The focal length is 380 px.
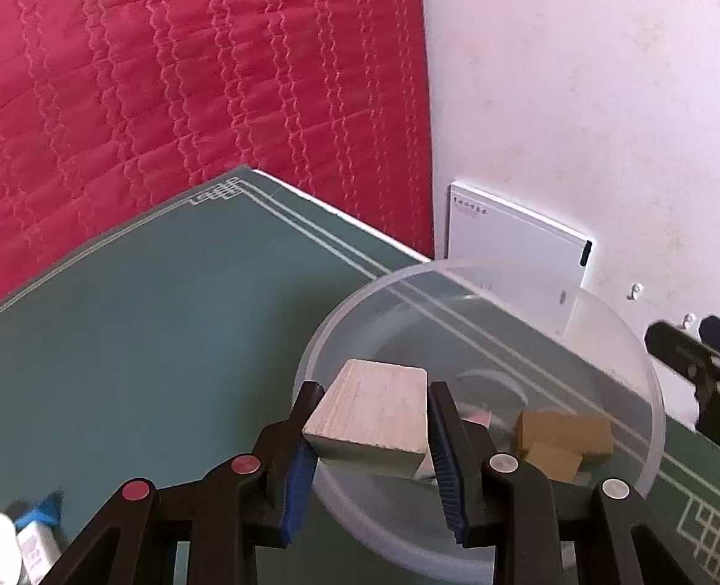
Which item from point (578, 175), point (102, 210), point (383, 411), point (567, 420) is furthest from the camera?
point (578, 175)

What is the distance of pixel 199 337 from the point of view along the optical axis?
0.297m

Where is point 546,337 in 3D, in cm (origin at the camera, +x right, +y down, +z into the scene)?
(14.0, 3.4, 26.1)

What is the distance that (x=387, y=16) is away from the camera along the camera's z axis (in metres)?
0.643

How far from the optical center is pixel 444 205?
3.323 ft

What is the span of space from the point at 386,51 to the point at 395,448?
2.694 ft

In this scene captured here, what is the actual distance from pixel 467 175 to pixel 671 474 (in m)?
0.855

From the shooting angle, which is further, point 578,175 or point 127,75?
point 578,175

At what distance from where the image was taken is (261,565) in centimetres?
15.9

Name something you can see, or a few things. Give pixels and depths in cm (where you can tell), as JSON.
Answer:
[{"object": "red quilted bed", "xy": [131, 47], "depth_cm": 40.0}, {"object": "white wall", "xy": [652, 77], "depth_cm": 42.6}, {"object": "green tabletop", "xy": [131, 340], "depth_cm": 30.0}, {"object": "pale wood block", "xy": [371, 423], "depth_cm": 9.0}, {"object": "clear bowl", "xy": [472, 354]}]

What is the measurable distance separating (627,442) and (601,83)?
64.5 cm

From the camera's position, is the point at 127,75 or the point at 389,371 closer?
the point at 389,371

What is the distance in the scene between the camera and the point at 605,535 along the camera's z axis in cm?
4.8

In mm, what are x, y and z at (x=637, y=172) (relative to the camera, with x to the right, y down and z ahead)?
(516, -228, 544)

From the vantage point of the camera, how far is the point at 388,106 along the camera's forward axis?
76.3cm

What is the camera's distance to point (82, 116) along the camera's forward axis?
40.4 cm

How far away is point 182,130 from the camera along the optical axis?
1.724ft

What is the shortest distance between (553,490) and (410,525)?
133mm
